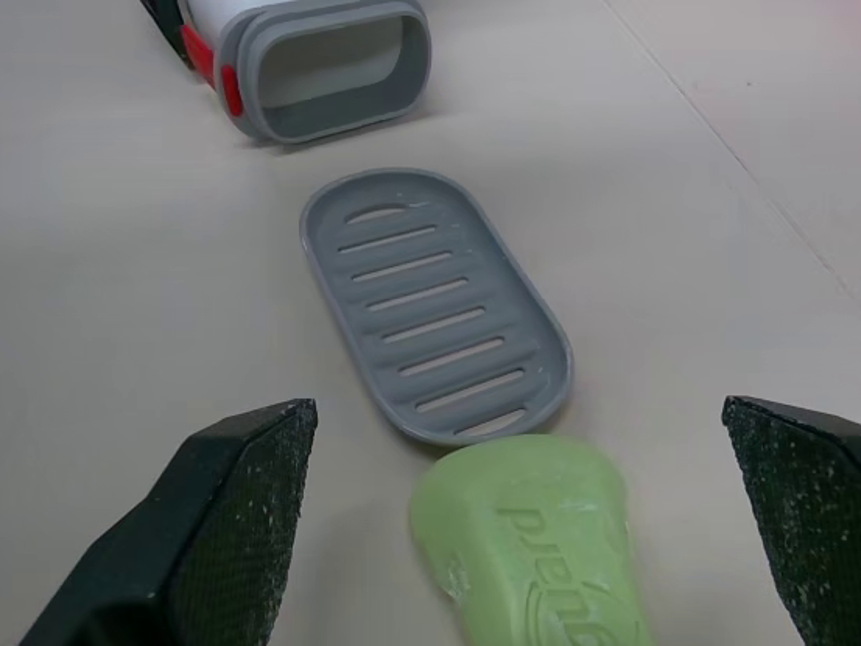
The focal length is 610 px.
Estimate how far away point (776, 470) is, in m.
0.088
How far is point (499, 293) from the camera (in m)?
0.184
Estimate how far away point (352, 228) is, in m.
0.193
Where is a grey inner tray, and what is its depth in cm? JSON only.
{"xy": [463, 354], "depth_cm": 17.0}
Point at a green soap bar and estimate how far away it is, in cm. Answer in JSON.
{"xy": [520, 514], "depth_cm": 12.2}
